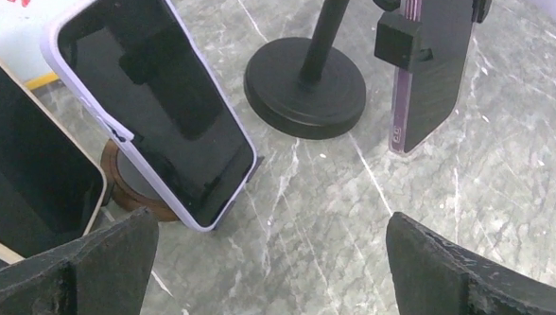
Check the photo: how much farther is pixel (236, 61) than pixel (90, 230)? [centimetres] Digits only. Answer: 11.6
From pixel (48, 169), how far is pixel (554, 238)? [centimetres] Digits only. Answer: 38.8
Tell me the distance from the camera to pixel (271, 302). [centimetres] Digits only. Answer: 26.8
